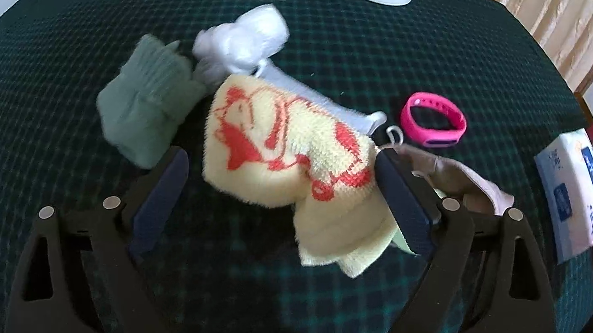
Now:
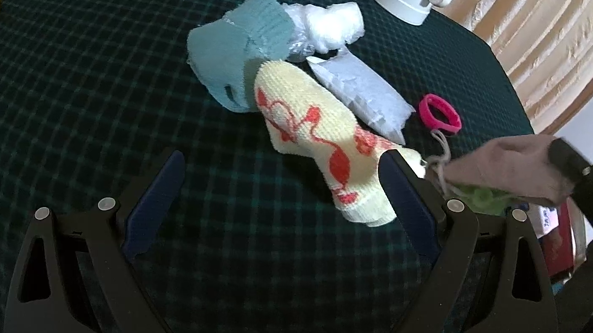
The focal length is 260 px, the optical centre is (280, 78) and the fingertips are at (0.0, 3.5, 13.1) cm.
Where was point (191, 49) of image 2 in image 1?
[101, 112]
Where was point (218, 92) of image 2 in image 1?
[125, 153]
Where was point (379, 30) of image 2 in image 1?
[347, 25]
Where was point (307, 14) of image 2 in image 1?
[214, 35]
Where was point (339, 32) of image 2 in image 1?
[252, 51]
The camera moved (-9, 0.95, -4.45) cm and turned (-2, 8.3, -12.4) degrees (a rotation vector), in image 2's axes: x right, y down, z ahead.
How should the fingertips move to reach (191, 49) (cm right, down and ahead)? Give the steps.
Match in image 1: (101, 112)
Lens distortion: too large to triangulate
Estimated depth ≈ 18.1 cm
Right of the camera ≈ -6.5 cm
Down from the camera ≈ -2.1 cm
Offset = (right, down, depth) - fingertips = (-6.5, -2.1, 18.1) - (0.0, 3.5, 13.1) = (-6.5, -5.6, 5.0) cm
If I closed now, would that point be between the fingertips? no
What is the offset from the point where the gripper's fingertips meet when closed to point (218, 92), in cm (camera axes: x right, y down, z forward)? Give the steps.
Match in image 1: (125, 153)
Lens distortion: too large to triangulate
Estimated depth ≈ 17.7 cm
Right of the camera = (x - centre x) × depth / focal length = (218 - 280) × 17.7 / 260 = -4.2 cm
Down from the camera = (y - centre y) × depth / focal length = (92 - 78) × 17.7 / 260 = 1.0 cm
Offset = (right, down, depth) - fingertips = (-4.2, 1.0, 17.7) - (0.0, 3.5, 13.1) = (-4.2, -2.5, 4.6) cm
If I closed now, would that point be between the fingertips? no
